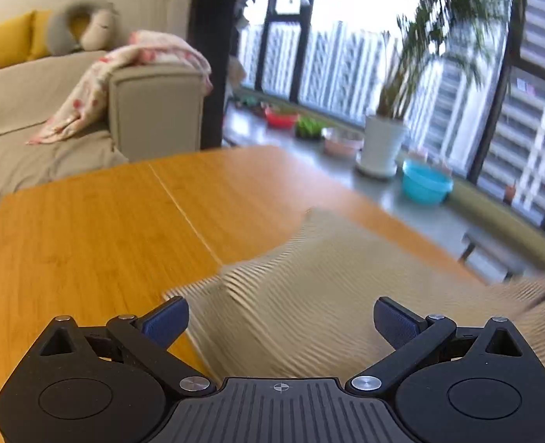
Any idea how far point (53, 71) is from point (206, 26)?
[a] 684 mm [b] 1434 mm
[a] 684 mm
closer one? point (329, 88) / point (53, 71)
[a] point (329, 88) [b] point (53, 71)
[b] point (53, 71)
Is point (416, 359) set back farther from the camera than point (385, 327)?
[a] Yes [b] No
[b] No
Check the photo: how much farther is point (443, 114) than point (206, 26)?
[a] 798 mm [b] 546 mm [c] 1167 mm [d] 1707 mm
[a] 798 mm
what depth is point (151, 12) at
[a] 900 mm [b] 621 mm [c] 428 mm [d] 296 mm
[a] 900 mm
How far is point (385, 327) from point (443, 114)?
[a] 4253 mm [b] 2282 mm [c] 7928 mm [d] 14776 mm
[b] 2282 mm
